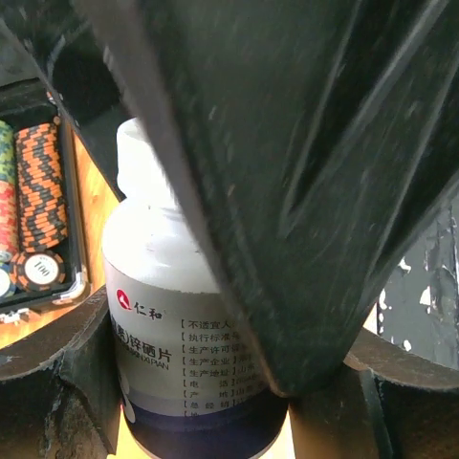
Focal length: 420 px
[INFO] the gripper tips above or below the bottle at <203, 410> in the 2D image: Above.
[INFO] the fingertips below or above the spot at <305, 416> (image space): Above.
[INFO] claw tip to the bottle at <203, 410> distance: 2 in.
